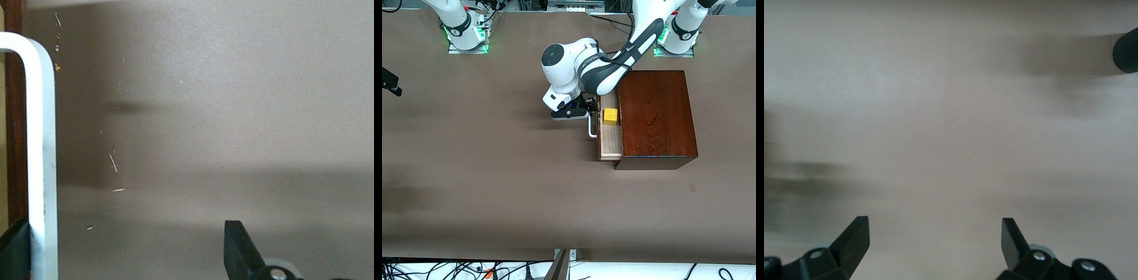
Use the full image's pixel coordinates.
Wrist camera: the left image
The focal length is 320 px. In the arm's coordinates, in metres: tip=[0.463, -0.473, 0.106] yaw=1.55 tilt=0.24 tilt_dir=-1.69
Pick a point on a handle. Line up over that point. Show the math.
Handle: at (42, 170)
Spot straight below the gripper: (171, 169)
Gap right in the image ~ -0.029 m
Gap up in the image ~ 0.037 m
Image right, in the arm's axes = (cos(yaw), sin(yaw)) = (cos(1.55), sin(1.55)) = (0.021, 1.000)
Image up, in the arm's axes = (-sin(yaw), cos(yaw)) = (-1.000, 0.021)
Move = gap right * image right + gap up * image up = -0.029 * (0.021, 1.000) + 0.037 * (-1.000, 0.021) = (-0.038, -0.028) m
Goal = tip + move = (0.463, -0.473) + (-0.038, -0.028) = (0.425, -0.501) m
Distance to move = sqrt((-0.038)**2 + (-0.028)**2) = 0.047 m
Lined up to begin with (within 0.02 m)? 0.047 >= 0.02, so no
